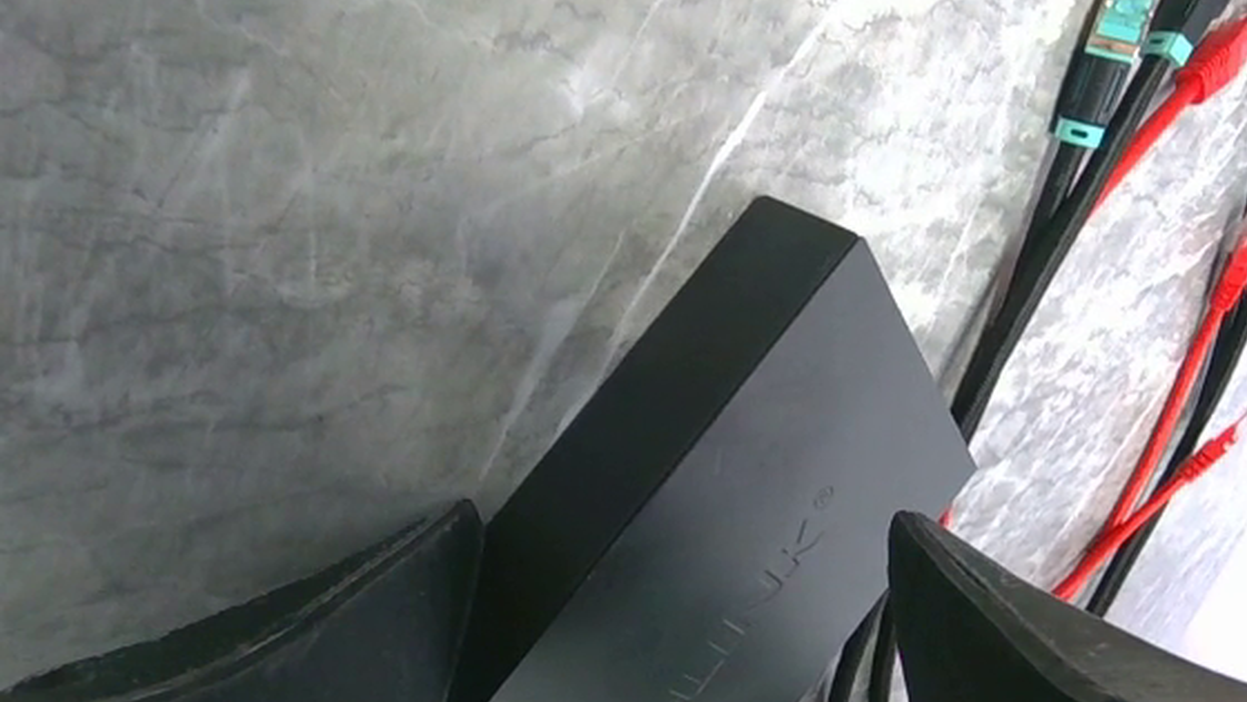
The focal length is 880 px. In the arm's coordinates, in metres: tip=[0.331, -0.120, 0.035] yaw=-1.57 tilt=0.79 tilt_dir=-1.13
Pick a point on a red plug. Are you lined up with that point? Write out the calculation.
Red plug: at (1225, 52)
Spot straight below the gripper: (660, 513)
Offset right in the image ≈ 0.220 m
Offset up in the image ≈ 0.051 m
Image right, in the arm's axes = (cos(yaw), sin(yaw)) = (cos(-1.57), sin(-1.57)) = (0.001, -1.000)
Image up, in the arm's axes = (-sin(yaw), cos(yaw)) = (1.000, 0.001)
Move = offset right × image right + offset up × image up = 0.220 × (0.001, -1.000) + 0.051 × (1.000, 0.001) = (0.051, -0.220) m
Target = tip + move = (0.331, -0.120) + (0.051, -0.220) = (0.382, -0.340) m
Length of the move = √(0.051² + (-0.220)²) = 0.226 m
Lined up (within 0.02 m)? 0.226 ≥ 0.02, so no
